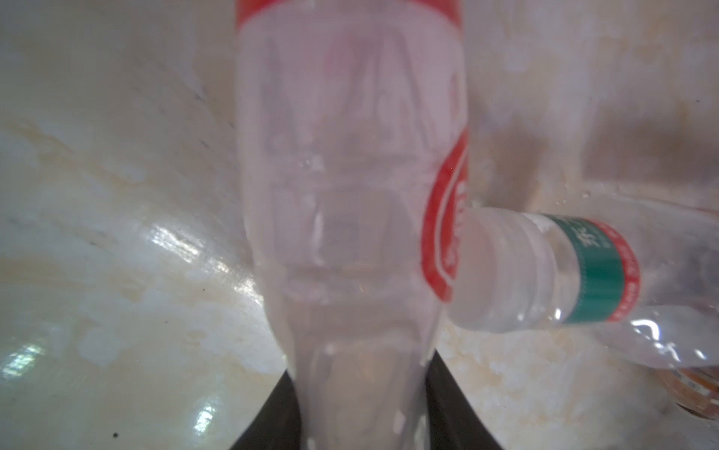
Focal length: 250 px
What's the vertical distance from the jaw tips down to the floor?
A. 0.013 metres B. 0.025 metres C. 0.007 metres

B

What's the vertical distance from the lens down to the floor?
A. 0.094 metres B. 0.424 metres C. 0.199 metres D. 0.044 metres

A

